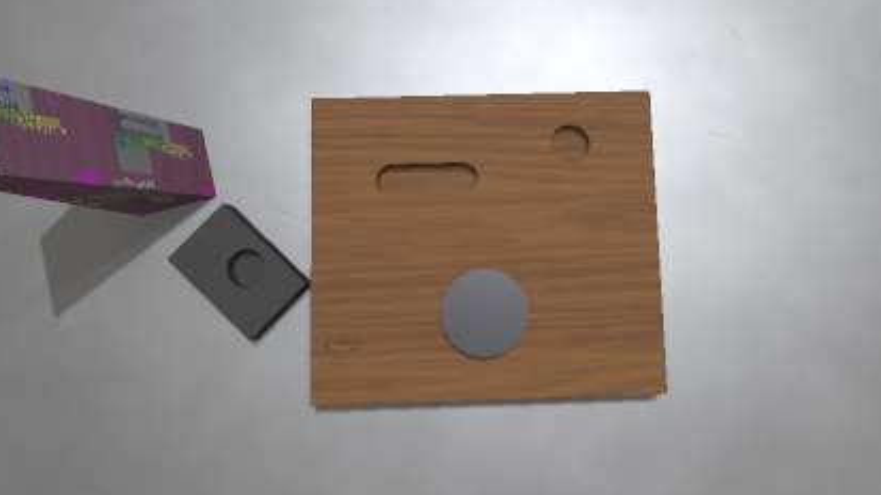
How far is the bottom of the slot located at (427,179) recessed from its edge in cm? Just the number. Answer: 1
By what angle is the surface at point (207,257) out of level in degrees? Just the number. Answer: 0
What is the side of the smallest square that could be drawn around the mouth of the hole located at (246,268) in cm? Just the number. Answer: 2
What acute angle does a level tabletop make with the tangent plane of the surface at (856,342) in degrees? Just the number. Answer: 0
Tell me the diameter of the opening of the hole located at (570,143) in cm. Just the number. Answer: 2
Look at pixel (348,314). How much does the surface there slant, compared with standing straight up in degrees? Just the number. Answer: 90
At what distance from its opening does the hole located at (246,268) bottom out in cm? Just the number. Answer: 1
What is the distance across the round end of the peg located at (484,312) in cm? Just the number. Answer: 5
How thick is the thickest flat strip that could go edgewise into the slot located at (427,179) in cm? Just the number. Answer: 2
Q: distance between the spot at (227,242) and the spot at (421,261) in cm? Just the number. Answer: 11
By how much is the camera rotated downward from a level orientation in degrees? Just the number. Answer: 85
